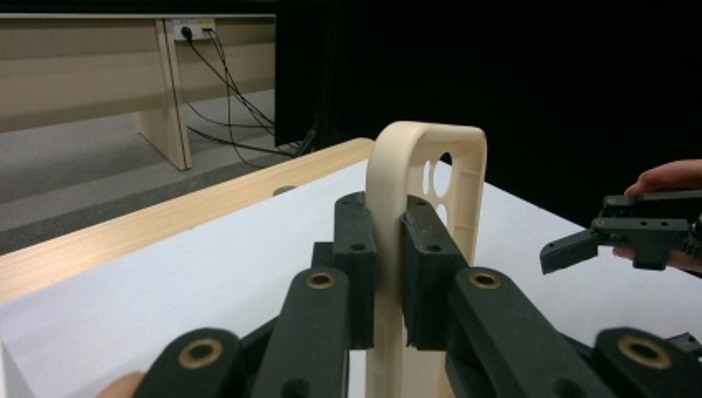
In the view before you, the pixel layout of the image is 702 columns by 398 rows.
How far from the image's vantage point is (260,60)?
1.71 meters

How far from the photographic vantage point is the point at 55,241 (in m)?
0.39

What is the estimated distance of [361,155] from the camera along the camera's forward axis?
0.65m

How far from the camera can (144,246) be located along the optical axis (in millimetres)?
402

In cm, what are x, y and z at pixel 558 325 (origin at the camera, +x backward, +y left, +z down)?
(-34.2, -20.0, 12.1)

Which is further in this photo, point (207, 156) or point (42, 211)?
point (207, 156)

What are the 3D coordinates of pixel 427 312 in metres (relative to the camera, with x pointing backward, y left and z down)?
(-0.079, -0.017, 0.025)

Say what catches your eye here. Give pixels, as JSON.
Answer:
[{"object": "case", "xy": [431, 156]}]

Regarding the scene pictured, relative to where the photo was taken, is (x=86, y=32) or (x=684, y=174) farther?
(x=86, y=32)

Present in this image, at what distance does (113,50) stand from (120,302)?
1366 mm

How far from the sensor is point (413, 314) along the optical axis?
8.2cm

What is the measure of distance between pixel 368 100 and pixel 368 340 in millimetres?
1359

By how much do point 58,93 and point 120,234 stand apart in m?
1.24

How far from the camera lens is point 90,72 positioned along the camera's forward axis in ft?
4.27

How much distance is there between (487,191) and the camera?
54.1 cm

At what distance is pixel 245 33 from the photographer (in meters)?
1.59

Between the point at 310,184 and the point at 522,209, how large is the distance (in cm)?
30.2

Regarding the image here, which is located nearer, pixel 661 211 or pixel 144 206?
pixel 661 211
